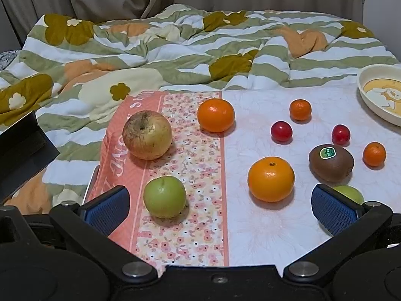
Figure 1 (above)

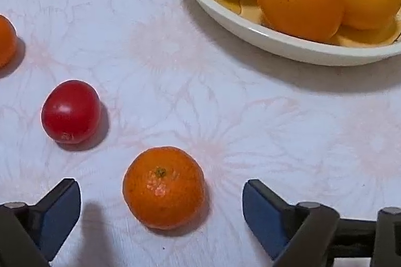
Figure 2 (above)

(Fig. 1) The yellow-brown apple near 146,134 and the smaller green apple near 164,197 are ten centimetres apart.
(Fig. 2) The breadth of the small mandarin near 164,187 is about three centimetres.
